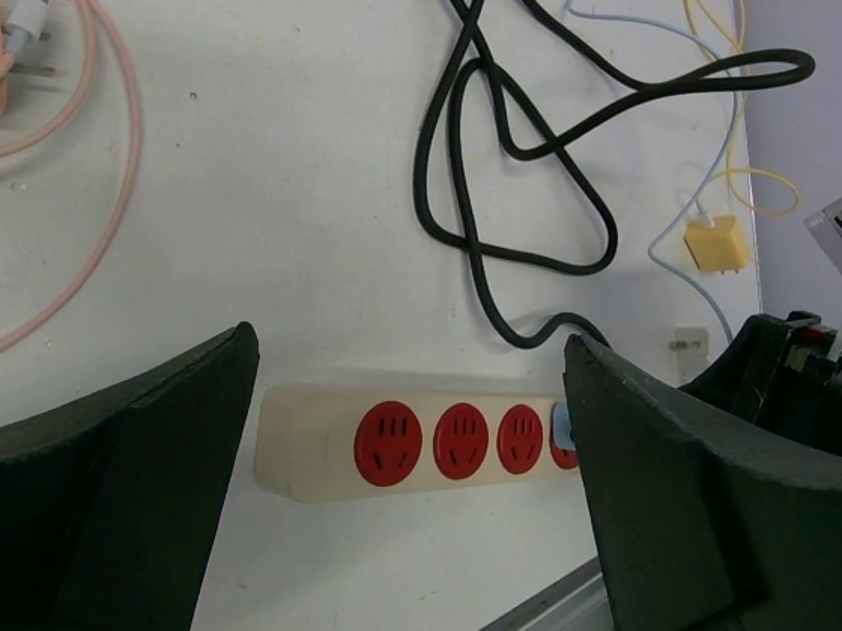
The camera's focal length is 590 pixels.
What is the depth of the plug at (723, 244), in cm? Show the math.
True size ~ 4.8 cm
Opposite edges: (689, 249), (747, 241)
Size in pixels = sqrt((747 - 689)**2 + (249 - 241)**2) = 59 px
Distance from the camera = focal length * true size / size in pixels = 590 * 4.8 / 59 = 48.0 cm
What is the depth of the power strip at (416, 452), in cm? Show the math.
True size ~ 4.4 cm
Opposite edges: (416, 392), (416, 490)
Size in pixels = 490 - 392 = 98 px
Distance from the camera = focal length * true size / size in pixels = 590 * 4.4 / 98 = 26.5 cm
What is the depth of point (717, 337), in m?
0.563
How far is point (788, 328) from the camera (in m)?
0.236
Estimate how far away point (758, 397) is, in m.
0.239
